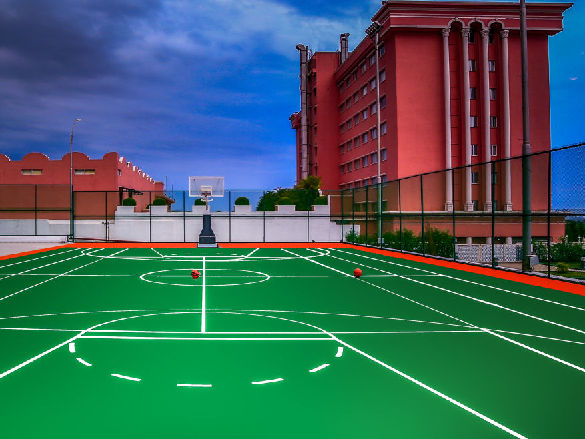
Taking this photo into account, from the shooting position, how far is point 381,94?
42.7 meters

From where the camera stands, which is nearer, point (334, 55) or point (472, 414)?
point (472, 414)

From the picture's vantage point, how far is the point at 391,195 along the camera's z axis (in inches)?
1111

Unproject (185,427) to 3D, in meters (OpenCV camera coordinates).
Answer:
(-0.81, 1.57, 3.24)

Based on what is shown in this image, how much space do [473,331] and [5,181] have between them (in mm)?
44030

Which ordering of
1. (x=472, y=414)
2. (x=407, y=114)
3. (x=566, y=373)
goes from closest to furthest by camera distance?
(x=472, y=414) → (x=566, y=373) → (x=407, y=114)

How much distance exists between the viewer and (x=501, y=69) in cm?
4098

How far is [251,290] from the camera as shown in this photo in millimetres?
9692

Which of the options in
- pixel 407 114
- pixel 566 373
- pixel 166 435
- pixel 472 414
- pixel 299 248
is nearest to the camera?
pixel 166 435

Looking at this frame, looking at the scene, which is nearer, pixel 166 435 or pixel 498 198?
pixel 166 435

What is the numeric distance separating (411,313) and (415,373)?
2980 mm

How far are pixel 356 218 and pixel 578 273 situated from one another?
11306 millimetres

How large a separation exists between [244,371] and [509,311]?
5480mm

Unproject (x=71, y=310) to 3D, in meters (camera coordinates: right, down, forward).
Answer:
(-3.73, 1.55, 6.95)

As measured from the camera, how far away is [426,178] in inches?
1596

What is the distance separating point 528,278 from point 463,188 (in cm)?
2692

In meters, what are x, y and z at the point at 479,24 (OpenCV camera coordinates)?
(14.86, -16.10, 40.58)

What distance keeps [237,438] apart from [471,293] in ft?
26.0

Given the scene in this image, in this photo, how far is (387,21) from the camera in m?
39.3

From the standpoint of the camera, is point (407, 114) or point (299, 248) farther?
point (407, 114)

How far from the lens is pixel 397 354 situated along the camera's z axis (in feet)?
17.9

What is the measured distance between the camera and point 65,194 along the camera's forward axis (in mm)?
35473

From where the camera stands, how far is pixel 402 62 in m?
39.7
